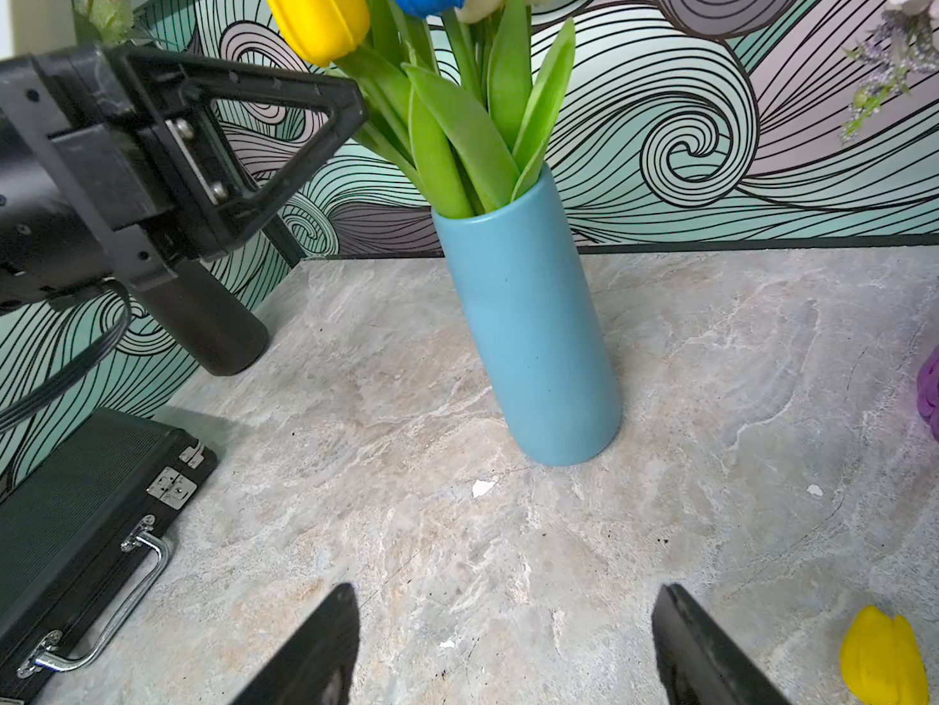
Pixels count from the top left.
Which way does the yellow tulip at pixel (321,18) travel if it's shoved inward, toward the photo's middle, left or right?
Right.
If crop_x is updated from the yellow tulip at pixel (321,18)'s center x to the blue vase at pixel (512,253)'s center x, does the crop move toward the right or left?
Right.
If both were the same real size, which would look smaller in the photo: the yellow tulip at pixel (321,18) or the blue vase at pixel (512,253)?
The blue vase.
